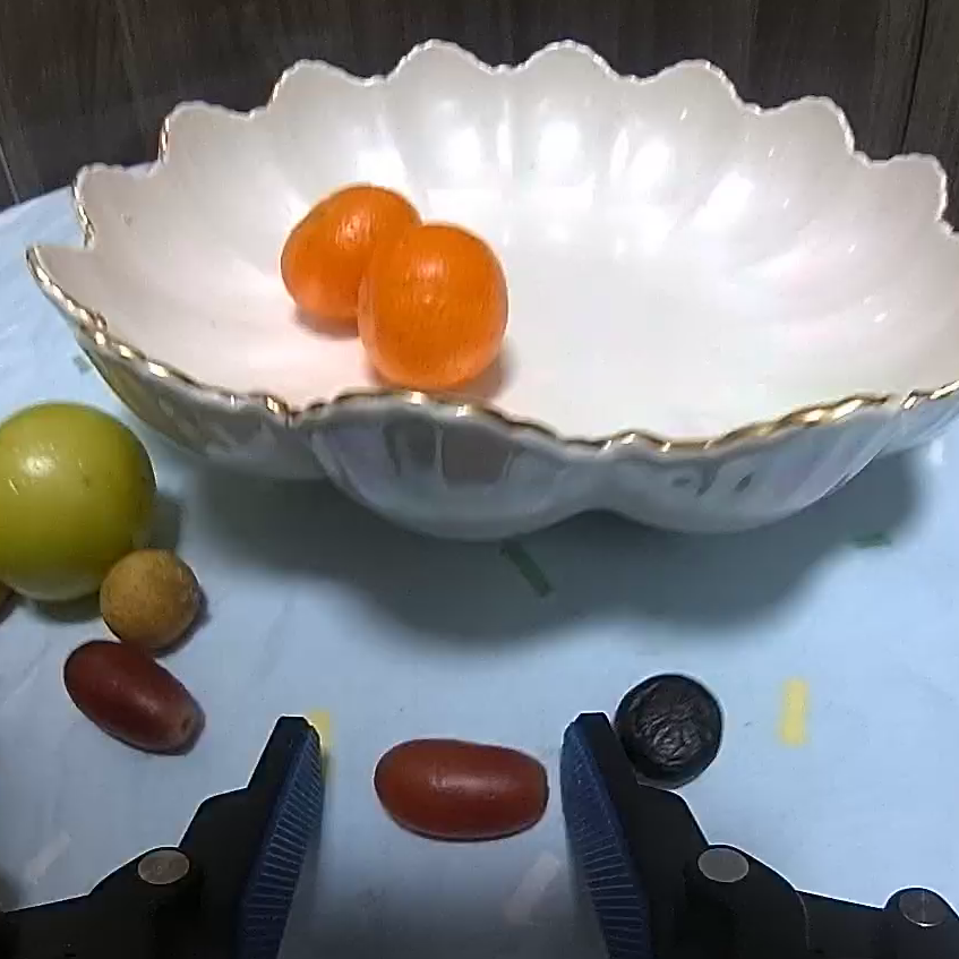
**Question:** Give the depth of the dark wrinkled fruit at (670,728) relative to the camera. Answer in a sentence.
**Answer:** It's about 0.121 m away.

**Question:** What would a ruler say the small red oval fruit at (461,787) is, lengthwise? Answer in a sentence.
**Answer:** My estimate is 0.031 m.

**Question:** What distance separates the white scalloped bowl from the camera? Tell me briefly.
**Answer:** 0.098 m, roughly.

